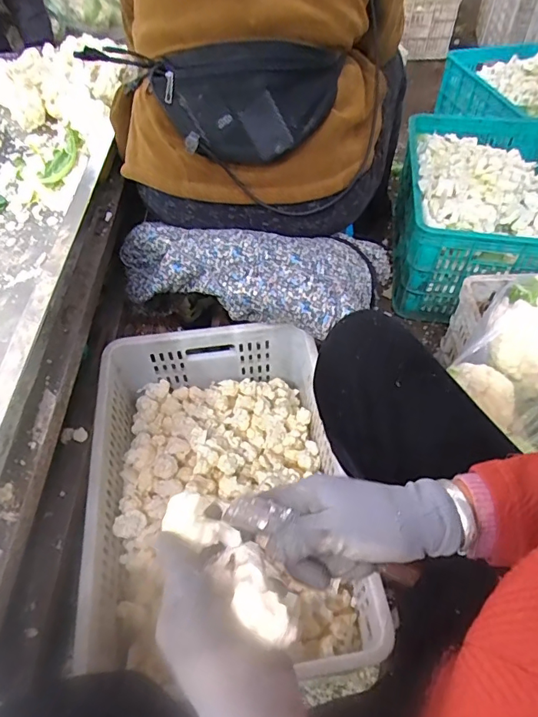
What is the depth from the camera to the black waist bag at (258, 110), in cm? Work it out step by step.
Edges: (152, 90), (337, 90)
Physical span across the view ≈ 26.4 cm
Span in the image = 337 - 152 = 185 px
Focal length ≈ 460 px
Depth = focal length × physical span / span in the image = 460 × 26.4 / 185 = 65.6 cm
